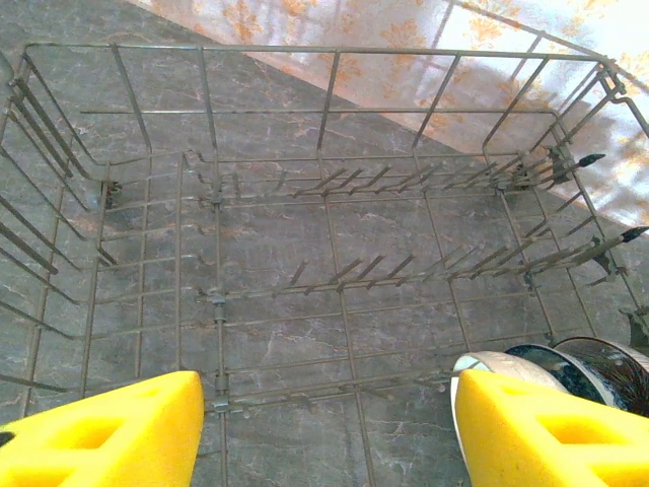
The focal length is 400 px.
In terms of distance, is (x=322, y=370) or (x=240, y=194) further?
(x=240, y=194)

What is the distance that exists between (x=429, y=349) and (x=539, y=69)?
11.52 inches

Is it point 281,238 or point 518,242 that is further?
point 518,242

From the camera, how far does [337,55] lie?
323 millimetres

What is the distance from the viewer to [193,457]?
3.49 inches

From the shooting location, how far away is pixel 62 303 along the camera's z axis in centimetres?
35.7

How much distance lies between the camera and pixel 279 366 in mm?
357

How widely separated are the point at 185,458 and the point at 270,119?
0.46 m

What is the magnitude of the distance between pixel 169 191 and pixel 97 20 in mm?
302

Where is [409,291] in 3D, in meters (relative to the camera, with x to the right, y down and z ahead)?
(0.084, 0.054, 0.413)

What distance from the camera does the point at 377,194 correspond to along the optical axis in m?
0.47

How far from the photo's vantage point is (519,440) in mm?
65

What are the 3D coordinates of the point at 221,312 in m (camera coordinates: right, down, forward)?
(-0.100, 0.068, 0.370)

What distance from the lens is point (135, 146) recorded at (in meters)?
0.45

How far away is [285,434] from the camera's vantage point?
1.096 feet

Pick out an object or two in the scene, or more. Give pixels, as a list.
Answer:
- grey wire dish rack (332, 54)

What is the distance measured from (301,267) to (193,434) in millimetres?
317

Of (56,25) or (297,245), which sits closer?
(297,245)
